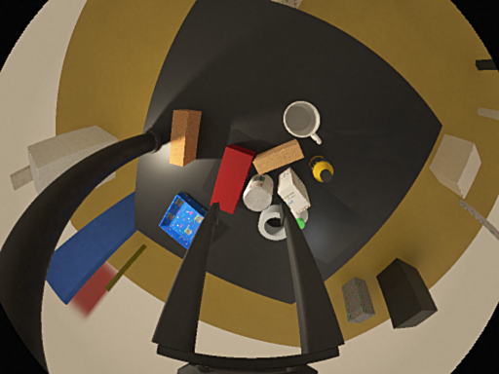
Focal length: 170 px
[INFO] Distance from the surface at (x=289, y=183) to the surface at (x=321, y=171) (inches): 3 inches
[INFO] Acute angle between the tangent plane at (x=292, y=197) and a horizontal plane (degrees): 0°
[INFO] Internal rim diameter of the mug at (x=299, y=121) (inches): 3 inches
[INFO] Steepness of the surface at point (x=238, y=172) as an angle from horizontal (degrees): 0°
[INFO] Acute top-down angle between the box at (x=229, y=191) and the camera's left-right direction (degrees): 71°
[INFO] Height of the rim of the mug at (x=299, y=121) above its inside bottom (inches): 4 inches
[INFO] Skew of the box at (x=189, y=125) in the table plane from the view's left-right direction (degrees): 78°
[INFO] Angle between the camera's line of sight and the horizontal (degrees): 64°
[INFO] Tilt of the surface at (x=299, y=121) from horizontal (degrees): 0°
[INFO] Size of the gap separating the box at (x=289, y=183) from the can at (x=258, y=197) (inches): 1 inch
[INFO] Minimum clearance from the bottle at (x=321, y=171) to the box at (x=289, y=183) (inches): 2 inches
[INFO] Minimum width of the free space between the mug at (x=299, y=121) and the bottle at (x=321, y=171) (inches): 2 inches
